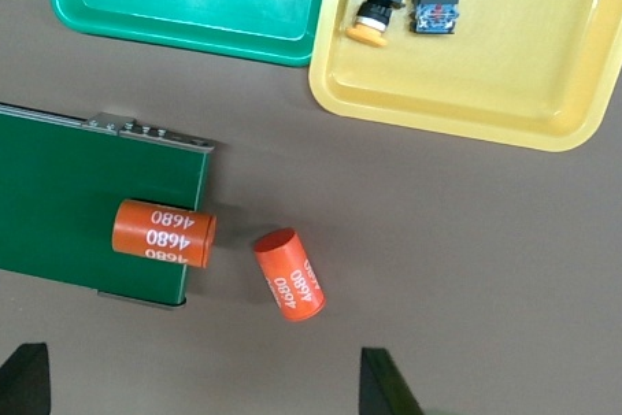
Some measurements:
How far is the orange cylinder at (282,258) displaced sideways from the gripper fingers?
[A] 5.0 cm right
[B] 5.0 cm left
Answer: A
Find the distance between the orange cylinder at (282,258) and the camera.
[A] 21.3 cm
[B] 13.9 cm
[C] 32.8 cm
[D] 50.4 cm
Answer: D
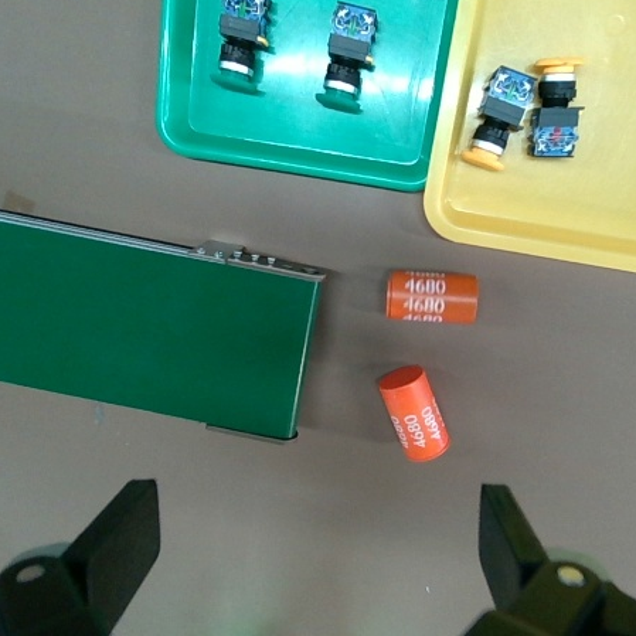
How far is the orange cylinder at (405,388) displaced sideways from the gripper fingers?
[A] 5.5 cm right
[B] 5.5 cm left
Answer: A
Find the distance between the green tray at (276,129) and the camera.
[A] 49.0 cm
[B] 93.1 cm
Answer: A
